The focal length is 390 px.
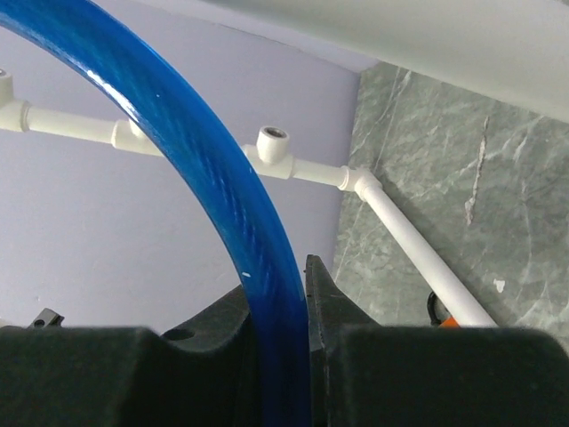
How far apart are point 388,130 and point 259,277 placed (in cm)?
48.1

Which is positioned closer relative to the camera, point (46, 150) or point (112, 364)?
point (112, 364)

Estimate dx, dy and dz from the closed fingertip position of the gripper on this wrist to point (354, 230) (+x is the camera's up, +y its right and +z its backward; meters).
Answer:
(-0.008, 0.101, -0.424)

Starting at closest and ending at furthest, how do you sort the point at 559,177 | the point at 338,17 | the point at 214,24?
the point at 338,17 → the point at 559,177 → the point at 214,24

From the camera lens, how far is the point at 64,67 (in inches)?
20.55

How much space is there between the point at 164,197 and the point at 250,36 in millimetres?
277

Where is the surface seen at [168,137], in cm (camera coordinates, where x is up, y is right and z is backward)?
(1.4, -2.1, -7.3)

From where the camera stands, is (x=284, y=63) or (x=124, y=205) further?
(x=284, y=63)

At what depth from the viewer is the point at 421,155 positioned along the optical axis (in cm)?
44.2

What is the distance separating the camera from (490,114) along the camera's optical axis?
35.1cm

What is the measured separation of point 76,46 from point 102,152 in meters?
0.526

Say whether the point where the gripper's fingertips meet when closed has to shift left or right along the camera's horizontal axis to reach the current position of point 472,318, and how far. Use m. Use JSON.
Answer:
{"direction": "right", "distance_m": 0.153}

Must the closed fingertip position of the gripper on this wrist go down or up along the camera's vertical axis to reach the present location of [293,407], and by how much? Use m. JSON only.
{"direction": "down", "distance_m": 0.026}

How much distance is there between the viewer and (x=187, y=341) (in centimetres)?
6.8

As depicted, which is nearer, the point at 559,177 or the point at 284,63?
the point at 559,177

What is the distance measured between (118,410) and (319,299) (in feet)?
0.210

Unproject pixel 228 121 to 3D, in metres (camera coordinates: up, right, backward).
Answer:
(0.141, -0.084, -0.595)

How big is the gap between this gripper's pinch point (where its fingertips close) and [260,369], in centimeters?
6.6

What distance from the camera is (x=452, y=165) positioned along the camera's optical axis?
1.285 feet

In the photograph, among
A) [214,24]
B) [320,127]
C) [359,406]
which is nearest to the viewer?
[359,406]

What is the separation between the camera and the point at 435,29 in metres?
0.080

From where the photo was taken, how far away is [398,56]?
0.086 m

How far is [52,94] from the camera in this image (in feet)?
1.711

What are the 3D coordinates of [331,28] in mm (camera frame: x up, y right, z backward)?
(39, 10, -81)

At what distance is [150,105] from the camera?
0.071 m

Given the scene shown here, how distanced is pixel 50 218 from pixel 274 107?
0.355 metres

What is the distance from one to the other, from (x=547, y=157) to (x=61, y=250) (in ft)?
1.894
